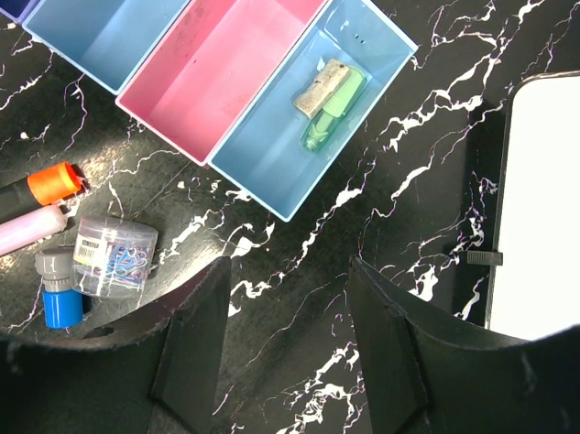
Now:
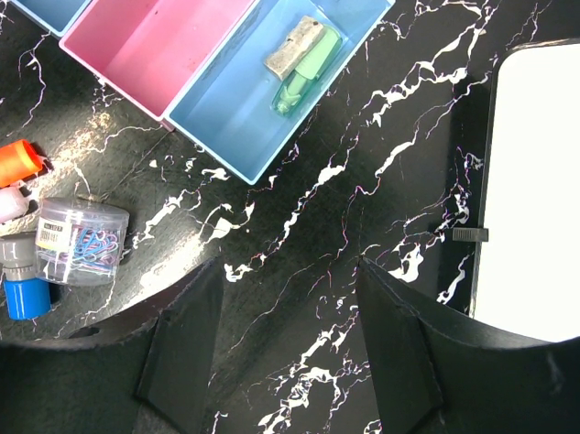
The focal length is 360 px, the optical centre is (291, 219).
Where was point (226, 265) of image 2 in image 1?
[246, 282]
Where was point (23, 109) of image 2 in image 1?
[66, 134]
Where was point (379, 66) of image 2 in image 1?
[397, 94]
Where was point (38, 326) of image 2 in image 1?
[70, 334]
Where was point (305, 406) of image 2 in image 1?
[319, 421]
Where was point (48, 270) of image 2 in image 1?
[83, 283]
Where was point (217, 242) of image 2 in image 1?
[238, 259]
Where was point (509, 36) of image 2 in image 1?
[525, 65]
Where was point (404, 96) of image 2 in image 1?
[420, 123]
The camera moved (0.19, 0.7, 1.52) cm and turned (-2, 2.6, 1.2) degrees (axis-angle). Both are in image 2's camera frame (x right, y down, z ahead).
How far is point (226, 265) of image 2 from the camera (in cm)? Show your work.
In image 1: (246, 282)
Lens distortion: small
Corrected for the turn = (246, 282) rotated by (2, -2.6, -1.2) degrees = (231, 271)
Parallax in y = 271 - 265 = 6 px, too small to triangulate
Depth ≈ 32.4 cm
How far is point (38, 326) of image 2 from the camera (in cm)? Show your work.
In image 1: (70, 334)
Lens distortion: small
Corrected for the turn = (70, 334) rotated by (2, -2.6, -1.2) degrees = (52, 328)
Parallax in x = 52 - 38 = 14 px
Pixels from centre = 52 - 291 = -239 px
Depth = (focal length × move right - pixels from centre × move ahead) / parallax = (360 × 0.19 - (-239) × 1.52) / 14 = (68.4 - (-363.28)) / 14 = 431.68 / 14 = 30.8 cm
